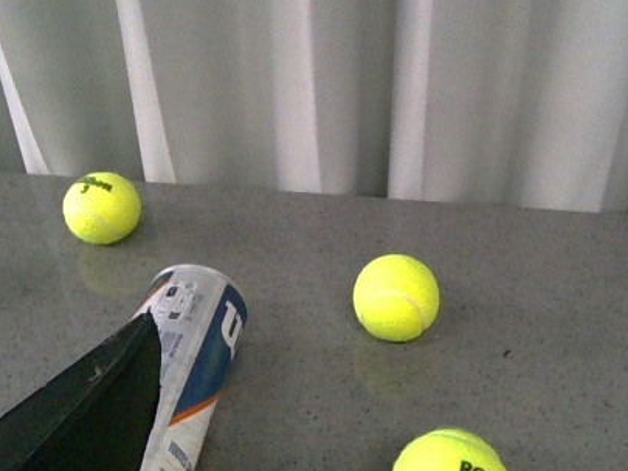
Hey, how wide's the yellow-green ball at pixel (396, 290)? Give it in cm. That'd be about 6.4 cm.
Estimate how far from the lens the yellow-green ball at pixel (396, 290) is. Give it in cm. It's about 45.6 cm away.
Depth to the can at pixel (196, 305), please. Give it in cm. The can at pixel (196, 305) sits about 41.1 cm away.
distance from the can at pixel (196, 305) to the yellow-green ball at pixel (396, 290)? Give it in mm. Around 143 mm.
